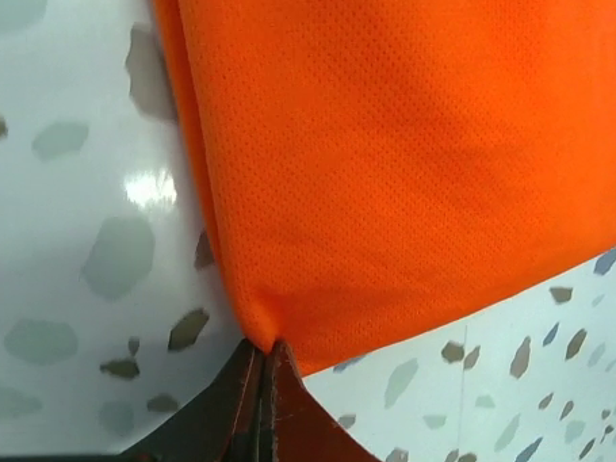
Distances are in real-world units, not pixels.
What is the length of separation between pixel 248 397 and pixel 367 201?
0.07 metres

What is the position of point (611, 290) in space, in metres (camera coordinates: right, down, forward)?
(0.141, 0.028, 0.246)

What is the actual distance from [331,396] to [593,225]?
0.11 metres

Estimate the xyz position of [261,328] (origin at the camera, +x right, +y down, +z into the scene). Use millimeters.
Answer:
(-12, 26, 138)

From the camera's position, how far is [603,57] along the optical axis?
0.17 meters

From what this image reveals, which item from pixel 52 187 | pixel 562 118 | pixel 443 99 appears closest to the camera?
pixel 52 187

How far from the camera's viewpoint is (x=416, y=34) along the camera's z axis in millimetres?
131

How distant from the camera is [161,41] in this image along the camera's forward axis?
11.2 centimetres

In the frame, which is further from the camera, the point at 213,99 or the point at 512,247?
the point at 512,247

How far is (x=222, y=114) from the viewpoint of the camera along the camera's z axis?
0.12 meters

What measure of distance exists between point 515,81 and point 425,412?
0.12 metres

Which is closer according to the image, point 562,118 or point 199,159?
point 199,159

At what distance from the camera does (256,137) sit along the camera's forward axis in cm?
12.4

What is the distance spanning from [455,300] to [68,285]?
11.6 centimetres

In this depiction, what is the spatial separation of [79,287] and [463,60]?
111mm

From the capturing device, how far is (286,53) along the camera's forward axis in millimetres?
122

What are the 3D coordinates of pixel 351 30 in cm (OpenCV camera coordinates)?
(1.0, -4.6, 12.5)

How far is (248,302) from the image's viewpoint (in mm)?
136

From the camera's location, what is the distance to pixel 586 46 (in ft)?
0.54

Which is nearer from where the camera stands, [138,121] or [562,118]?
[138,121]

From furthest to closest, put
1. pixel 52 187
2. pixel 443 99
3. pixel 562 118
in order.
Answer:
pixel 562 118 > pixel 443 99 > pixel 52 187

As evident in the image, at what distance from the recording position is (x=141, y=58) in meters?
0.11

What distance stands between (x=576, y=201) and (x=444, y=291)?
5.7 cm
